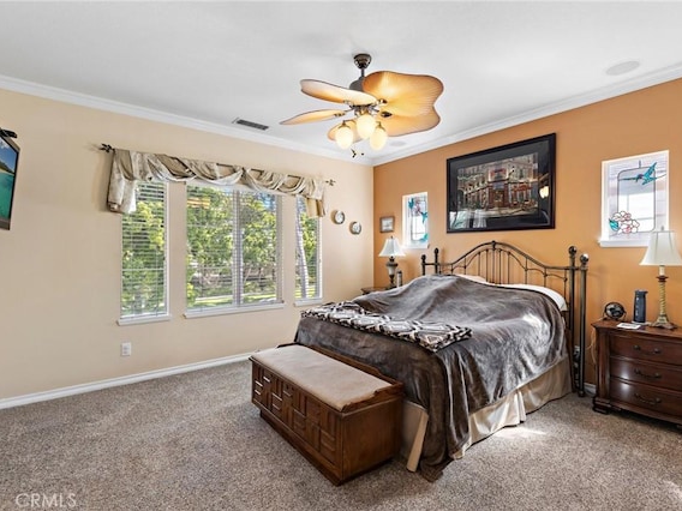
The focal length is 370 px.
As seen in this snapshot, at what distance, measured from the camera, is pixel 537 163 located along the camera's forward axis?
3.73 metres

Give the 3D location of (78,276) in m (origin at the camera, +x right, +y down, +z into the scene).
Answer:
(-2.41, 0.19, 3.39)

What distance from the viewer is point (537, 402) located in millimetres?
3007

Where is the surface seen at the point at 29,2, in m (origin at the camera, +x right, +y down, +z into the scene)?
(-1.81, -1.47, 2.15)

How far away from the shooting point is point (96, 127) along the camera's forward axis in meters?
3.48

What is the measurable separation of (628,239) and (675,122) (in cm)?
95

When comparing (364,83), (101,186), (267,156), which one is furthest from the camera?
(267,156)

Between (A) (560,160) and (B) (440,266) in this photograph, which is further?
(B) (440,266)

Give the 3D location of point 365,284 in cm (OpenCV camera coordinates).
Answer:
(38, 45, 564)

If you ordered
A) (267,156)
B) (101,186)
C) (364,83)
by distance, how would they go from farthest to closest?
(267,156)
(101,186)
(364,83)

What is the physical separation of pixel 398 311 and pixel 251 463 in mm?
2001

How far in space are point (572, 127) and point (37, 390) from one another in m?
5.38

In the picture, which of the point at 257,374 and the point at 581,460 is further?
the point at 257,374

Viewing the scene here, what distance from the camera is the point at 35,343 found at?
10.5 ft

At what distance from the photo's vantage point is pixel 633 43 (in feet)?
8.27

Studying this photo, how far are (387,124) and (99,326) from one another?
3.19 metres

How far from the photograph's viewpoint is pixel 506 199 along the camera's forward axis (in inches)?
157

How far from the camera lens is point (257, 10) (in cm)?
218

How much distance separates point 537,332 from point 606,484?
44.2 inches

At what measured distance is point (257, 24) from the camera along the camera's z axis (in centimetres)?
232

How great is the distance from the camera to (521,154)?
152 inches

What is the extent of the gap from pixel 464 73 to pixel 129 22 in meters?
2.40

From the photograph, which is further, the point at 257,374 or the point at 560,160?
the point at 560,160
